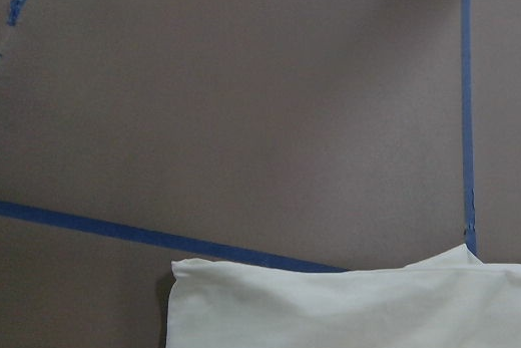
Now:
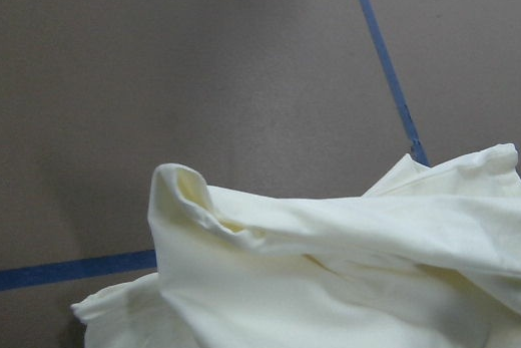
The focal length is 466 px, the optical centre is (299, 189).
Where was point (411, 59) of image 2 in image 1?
[493, 152]
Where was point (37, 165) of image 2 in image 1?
[169, 160]
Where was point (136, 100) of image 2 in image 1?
[251, 131]
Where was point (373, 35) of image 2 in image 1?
[464, 122]
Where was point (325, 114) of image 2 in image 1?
[396, 180]
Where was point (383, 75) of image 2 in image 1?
[461, 160]
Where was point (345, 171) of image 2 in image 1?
[396, 232]
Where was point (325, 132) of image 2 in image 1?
[390, 195]
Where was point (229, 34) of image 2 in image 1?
[339, 95]
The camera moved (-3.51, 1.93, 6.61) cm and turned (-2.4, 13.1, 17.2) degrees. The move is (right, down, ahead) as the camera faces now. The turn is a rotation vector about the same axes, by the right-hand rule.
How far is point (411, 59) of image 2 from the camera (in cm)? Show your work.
Same point in image 1: (493, 152)
Lens distortion: small
Without the rotation = (493, 152) rotated by (2.4, -13.1, -17.2) degrees = (358, 98)
Disparity in x = 358 − 411 = -53 px
Pixels from centre = 358 − 299 = 59 px
Depth = (focal length × move right − pixels from centre × move ahead) ÷ disparity = (466 × (-3.51) − 59 × 6.61) ÷ (-53) = (-1635.66 − 389.99) ÷ (-53) = -2025.65 ÷ (-53) = 38.2 cm
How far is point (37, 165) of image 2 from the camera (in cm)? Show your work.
Same point in image 1: (169, 160)
Lens distortion: small
Without the rotation = (169, 160) rotated by (2.4, -13.1, -17.2) degrees = (39, 198)
Disparity in y = 198 − 165 = 33 px
Pixels from centre = 198 − 189 = 9 px
Depth = (focal length × move down − pixels from centre × move ahead) ÷ disparity = (466 × 1.93 − 9 × 6.61) ÷ 33 = (899.38 − 59.49) ÷ 33 = 839.89 ÷ 33 = 25.5 cm
